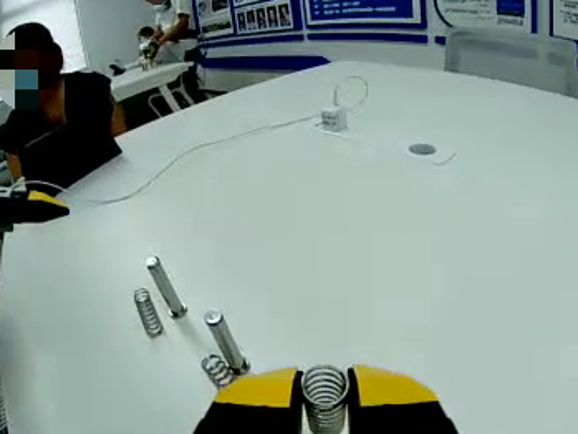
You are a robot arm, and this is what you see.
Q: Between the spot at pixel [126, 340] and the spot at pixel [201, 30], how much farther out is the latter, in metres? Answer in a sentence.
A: From the viewpoint, the spot at pixel [201, 30] is farther than the spot at pixel [126, 340] by approximately 3.817m.
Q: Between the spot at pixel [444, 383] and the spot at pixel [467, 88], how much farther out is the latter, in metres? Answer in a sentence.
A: From the viewpoint, the spot at pixel [467, 88] is farther than the spot at pixel [444, 383] by approximately 0.556m.
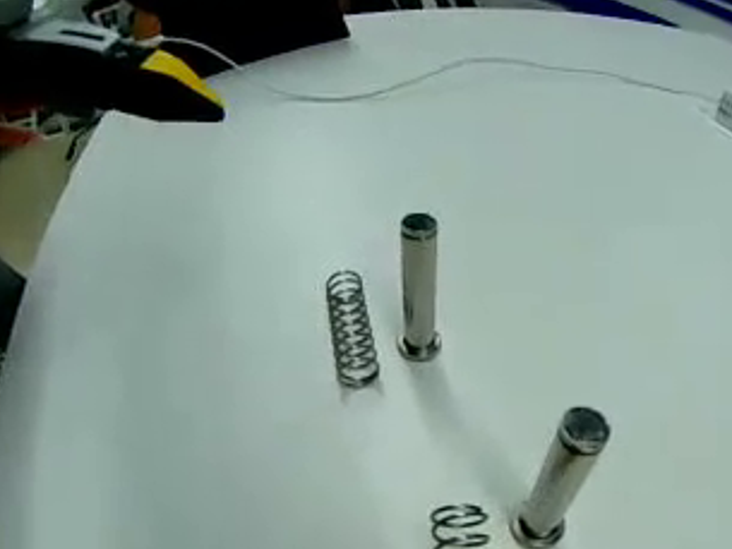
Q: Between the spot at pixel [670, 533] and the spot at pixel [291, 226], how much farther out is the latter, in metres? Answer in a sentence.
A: From the viewpoint, the spot at pixel [291, 226] is farther than the spot at pixel [670, 533] by approximately 0.143m.
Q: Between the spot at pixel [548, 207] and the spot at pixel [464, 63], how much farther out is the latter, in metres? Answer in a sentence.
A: From the viewpoint, the spot at pixel [464, 63] is farther than the spot at pixel [548, 207] by approximately 0.218m.
